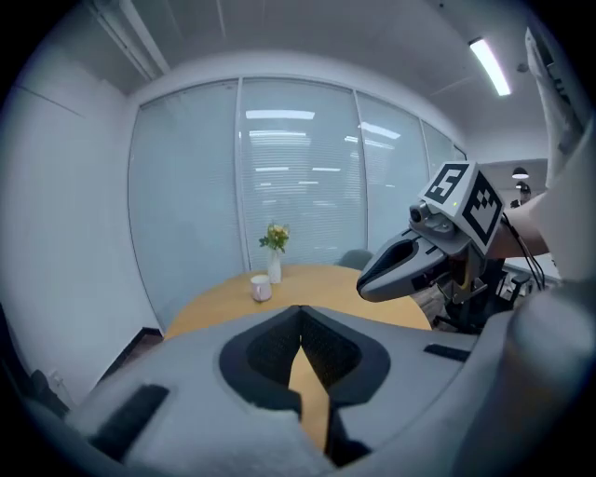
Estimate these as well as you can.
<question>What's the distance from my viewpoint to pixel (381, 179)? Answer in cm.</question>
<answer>123.1</answer>
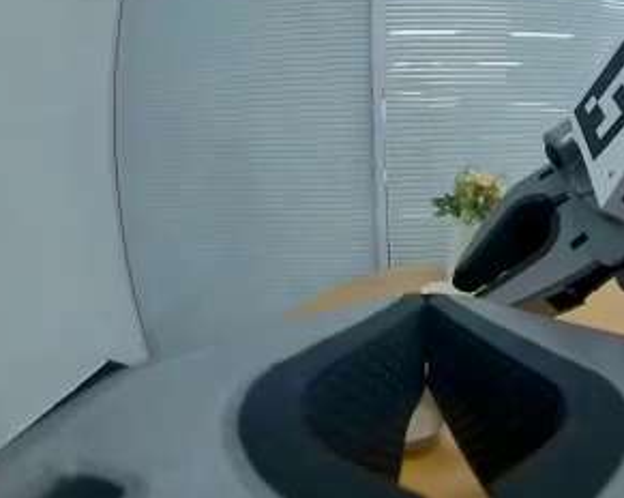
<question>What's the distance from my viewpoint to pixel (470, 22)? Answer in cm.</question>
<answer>80.6</answer>
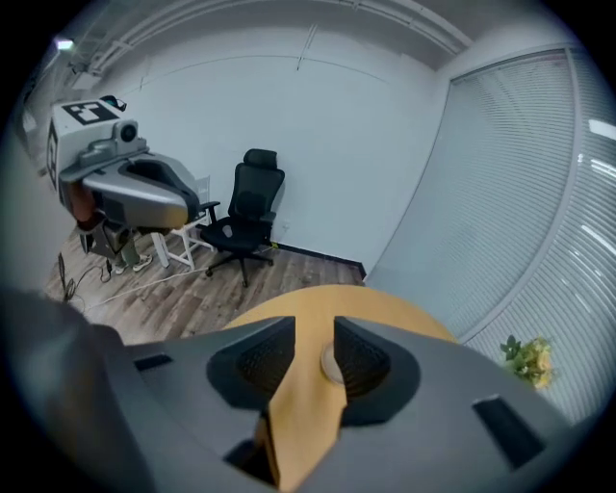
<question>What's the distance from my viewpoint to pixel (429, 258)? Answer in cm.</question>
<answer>88.6</answer>
